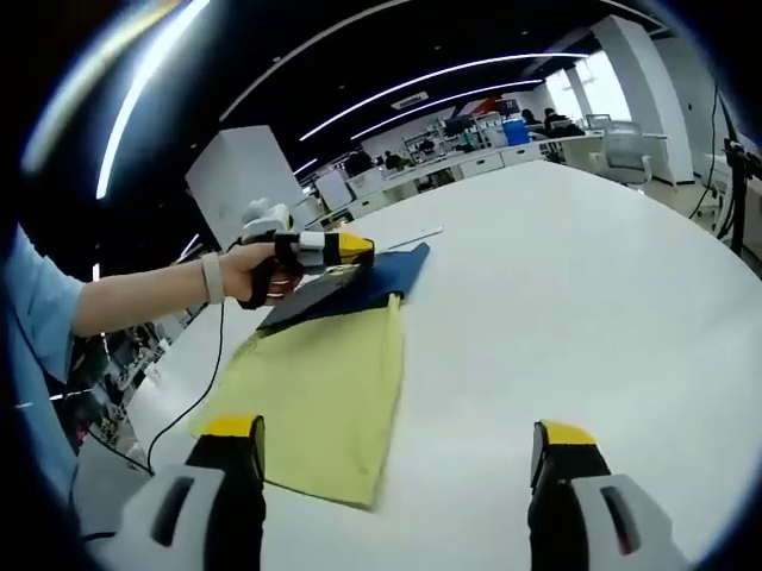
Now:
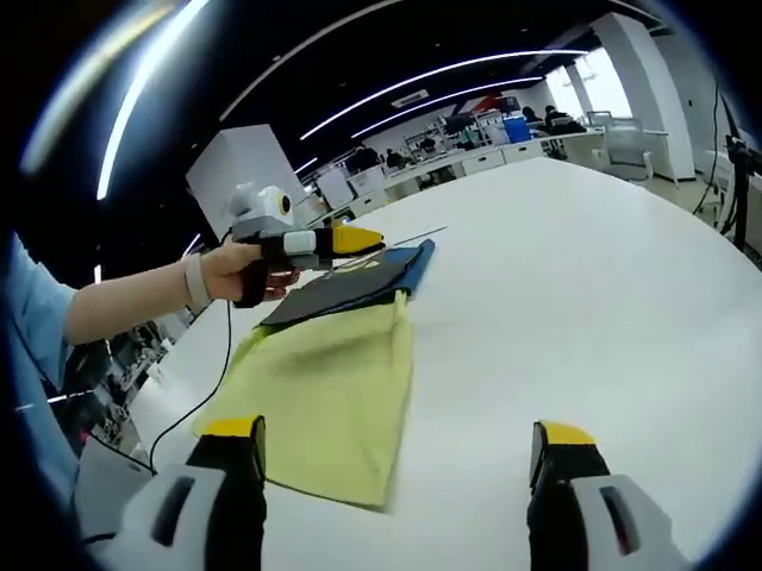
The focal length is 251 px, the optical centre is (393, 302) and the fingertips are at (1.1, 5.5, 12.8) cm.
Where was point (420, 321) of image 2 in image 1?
[413, 324]
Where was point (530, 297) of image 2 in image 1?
[521, 302]
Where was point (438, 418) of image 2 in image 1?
[427, 420]
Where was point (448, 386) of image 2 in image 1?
[438, 389]
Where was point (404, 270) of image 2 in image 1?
[398, 273]
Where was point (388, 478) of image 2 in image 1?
[377, 479]
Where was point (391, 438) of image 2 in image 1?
[381, 440]
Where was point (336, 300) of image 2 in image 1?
[331, 303]
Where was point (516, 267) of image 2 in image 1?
[508, 271]
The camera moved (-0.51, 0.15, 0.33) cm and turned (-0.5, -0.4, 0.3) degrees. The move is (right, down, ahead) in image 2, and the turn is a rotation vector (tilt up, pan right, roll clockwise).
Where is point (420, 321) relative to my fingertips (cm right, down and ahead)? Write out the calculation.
In image 1: (413, 324)
Lens distortion: small
With the camera's turn undone = (413, 324) rotated by (0.5, 0.4, -0.3) degrees = (415, 322)
Disparity in x = 415 − 420 = -5 px, too small to triangulate
Depth ≈ 26.0 cm
Right of the camera = (x − centre x) × depth ÷ focal length = (420 − 393) × 26.0 ÷ 251 = 2.8 cm
Down from the camera = (y − centre y) × depth ÷ focal length = (321 − 302) × 26.0 ÷ 251 = 2.0 cm
From the fingertips = (right, down, depth) − fingertips = (2.8, 2.0, 26.0) − (1.1, 5.5, 12.8) = (1.7, -3.5, 13.2) cm
Between the fingers? no
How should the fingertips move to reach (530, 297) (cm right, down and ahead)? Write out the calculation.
In image 1: (521, 302)
Lens distortion: too large to triangulate
Depth ≈ 20.9 cm
Right of the camera ≈ 12.7 cm
Down from the camera ≈ -0.4 cm
From the fingertips = (right, down, depth) − fingertips = (12.7, -0.4, 20.9) − (1.1, 5.5, 12.8) = (11.6, -5.9, 8.1) cm
Between the fingers? no
